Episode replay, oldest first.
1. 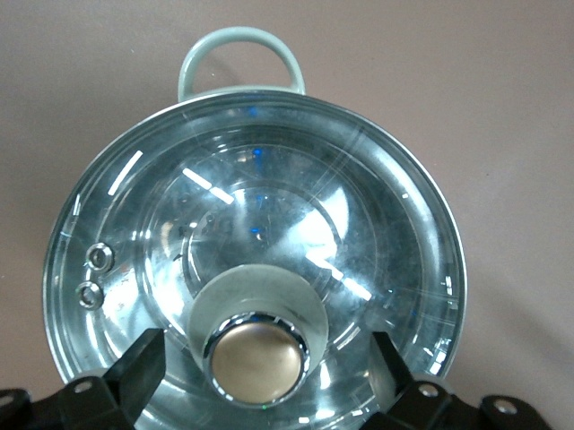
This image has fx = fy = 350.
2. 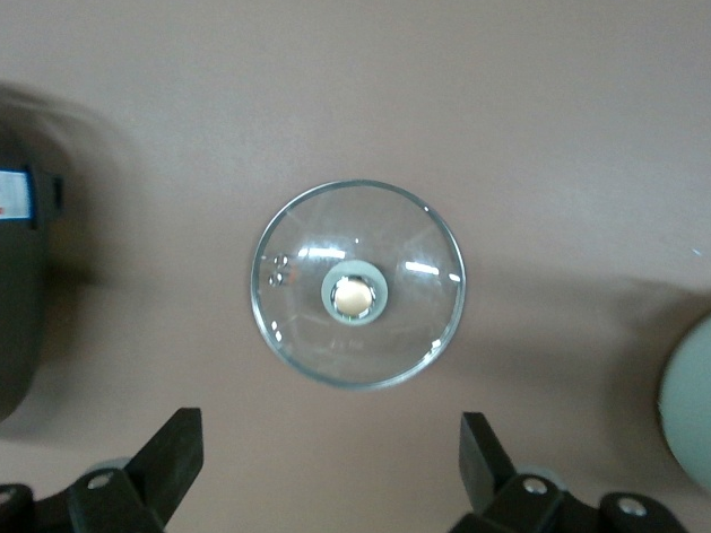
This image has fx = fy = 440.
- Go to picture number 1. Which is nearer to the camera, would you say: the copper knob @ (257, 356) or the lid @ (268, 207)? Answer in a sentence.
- Between the copper knob @ (257, 356) and the lid @ (268, 207), the one more in the foreground is the copper knob.
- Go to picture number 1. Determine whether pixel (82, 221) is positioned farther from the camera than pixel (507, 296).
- Nope.
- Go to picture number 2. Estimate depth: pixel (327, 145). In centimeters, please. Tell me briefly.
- Pixel (327, 145) is at a depth of 48.0 centimeters.
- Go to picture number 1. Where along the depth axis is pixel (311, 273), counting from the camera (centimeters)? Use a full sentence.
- The distance between the camera and pixel (311, 273) comes out to 19.7 centimeters.
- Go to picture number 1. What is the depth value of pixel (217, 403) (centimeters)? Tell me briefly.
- The camera is separated from pixel (217, 403) by 20.0 centimeters.
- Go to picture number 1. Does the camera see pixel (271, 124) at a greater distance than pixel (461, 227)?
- Nope.
